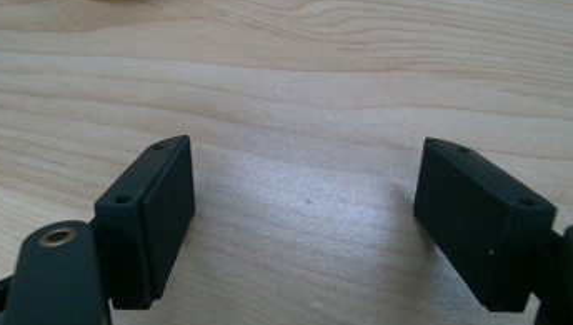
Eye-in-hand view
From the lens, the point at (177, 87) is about 12.2 centimeters away.
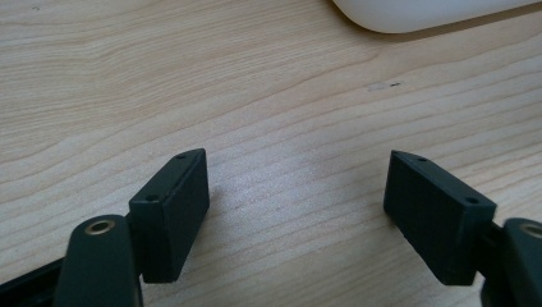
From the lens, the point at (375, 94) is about 13.3 centimeters away.
